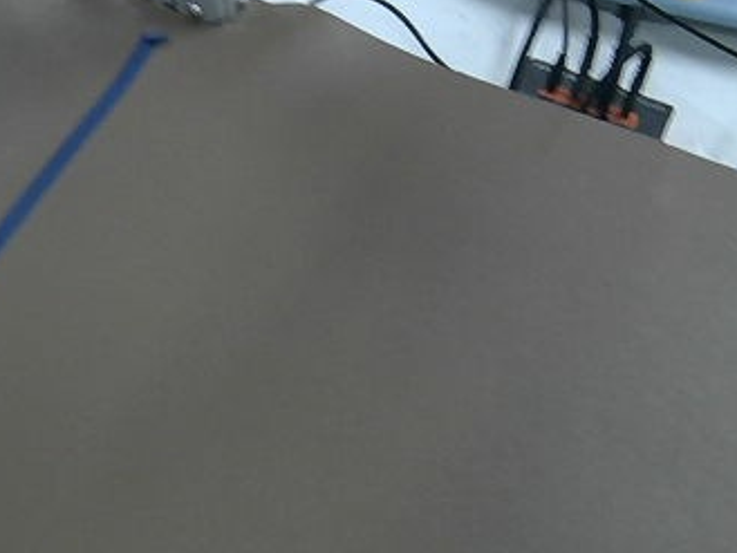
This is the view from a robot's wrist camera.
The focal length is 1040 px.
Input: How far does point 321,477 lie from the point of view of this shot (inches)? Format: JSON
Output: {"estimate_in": 16.4}
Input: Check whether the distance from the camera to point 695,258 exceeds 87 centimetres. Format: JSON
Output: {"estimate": false}
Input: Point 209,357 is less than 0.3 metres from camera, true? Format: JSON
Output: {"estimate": false}
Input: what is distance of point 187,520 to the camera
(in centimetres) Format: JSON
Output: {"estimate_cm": 40.3}
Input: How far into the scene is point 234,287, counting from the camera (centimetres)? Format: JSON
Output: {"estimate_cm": 46.0}
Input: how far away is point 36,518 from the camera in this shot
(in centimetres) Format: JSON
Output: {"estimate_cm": 40.0}
